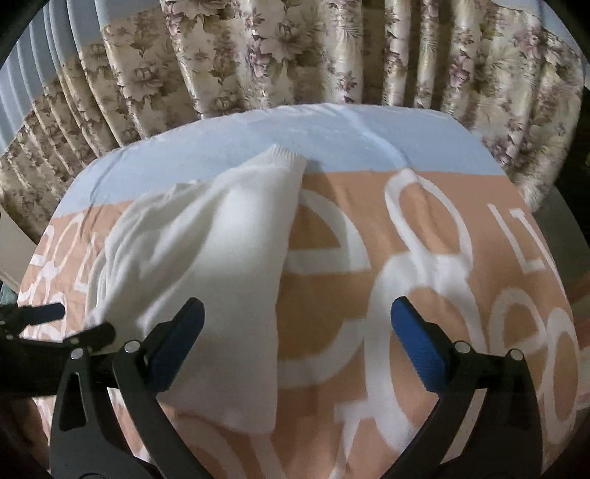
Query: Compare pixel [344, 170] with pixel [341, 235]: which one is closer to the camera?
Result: Pixel [341, 235] is in front.
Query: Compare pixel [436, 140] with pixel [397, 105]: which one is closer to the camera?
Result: Pixel [436, 140] is in front.
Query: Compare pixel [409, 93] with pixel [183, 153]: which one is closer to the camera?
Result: Pixel [183, 153] is in front.
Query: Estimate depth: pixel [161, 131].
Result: I'd say 61.1 centimetres.
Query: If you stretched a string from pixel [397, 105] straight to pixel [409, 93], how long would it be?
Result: Roughly 5.7 centimetres.
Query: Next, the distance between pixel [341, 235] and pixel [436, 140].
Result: Approximately 27.8 centimetres.
